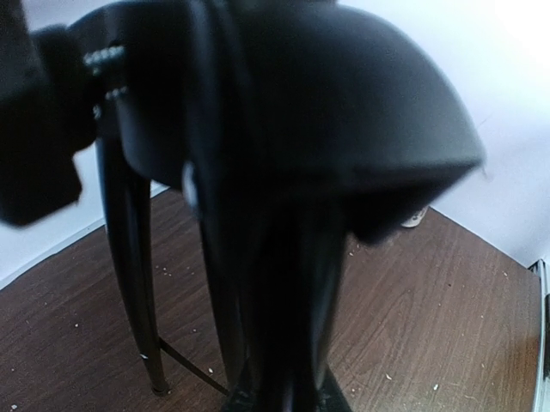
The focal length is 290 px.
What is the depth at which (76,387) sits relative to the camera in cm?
22.3

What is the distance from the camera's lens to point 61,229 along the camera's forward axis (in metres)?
0.363

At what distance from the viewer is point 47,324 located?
0.265 meters

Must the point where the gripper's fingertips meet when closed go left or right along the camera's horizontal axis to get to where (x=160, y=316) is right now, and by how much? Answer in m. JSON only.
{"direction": "left", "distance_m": 0.148}

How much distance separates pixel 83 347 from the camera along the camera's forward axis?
261 mm

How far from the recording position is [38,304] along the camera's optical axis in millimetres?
280

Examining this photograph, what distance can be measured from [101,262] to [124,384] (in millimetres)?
182

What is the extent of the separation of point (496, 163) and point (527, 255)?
0.237 metres

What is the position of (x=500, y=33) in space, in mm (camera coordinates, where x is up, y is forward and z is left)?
(336, 356, -404)

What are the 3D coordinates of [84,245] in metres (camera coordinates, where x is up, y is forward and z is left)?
(-0.047, 0.367, 0.300)

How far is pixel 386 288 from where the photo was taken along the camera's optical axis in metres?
0.393

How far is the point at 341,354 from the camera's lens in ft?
1.024

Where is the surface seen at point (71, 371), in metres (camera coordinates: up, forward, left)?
(-0.178, 0.235, 0.239)

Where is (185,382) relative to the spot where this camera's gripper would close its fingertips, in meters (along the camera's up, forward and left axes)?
(-0.126, 0.169, 0.105)

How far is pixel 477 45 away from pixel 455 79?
86mm

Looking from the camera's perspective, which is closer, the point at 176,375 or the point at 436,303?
the point at 176,375

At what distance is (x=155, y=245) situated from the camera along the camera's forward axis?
392mm

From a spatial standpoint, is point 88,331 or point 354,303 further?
point 354,303

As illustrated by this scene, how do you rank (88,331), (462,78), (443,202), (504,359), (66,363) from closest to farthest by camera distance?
(66,363)
(88,331)
(504,359)
(462,78)
(443,202)

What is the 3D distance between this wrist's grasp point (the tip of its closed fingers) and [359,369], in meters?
0.260

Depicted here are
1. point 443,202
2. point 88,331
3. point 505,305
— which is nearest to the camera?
point 88,331

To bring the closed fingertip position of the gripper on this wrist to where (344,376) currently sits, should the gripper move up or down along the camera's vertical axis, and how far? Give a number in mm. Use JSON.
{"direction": "down", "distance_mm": 132}

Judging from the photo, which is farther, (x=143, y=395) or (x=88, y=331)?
(x=88, y=331)

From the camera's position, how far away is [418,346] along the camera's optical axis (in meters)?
0.326

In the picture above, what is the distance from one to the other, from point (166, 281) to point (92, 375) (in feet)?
0.516

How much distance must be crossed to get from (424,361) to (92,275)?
0.458 metres

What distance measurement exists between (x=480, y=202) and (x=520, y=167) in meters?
0.118
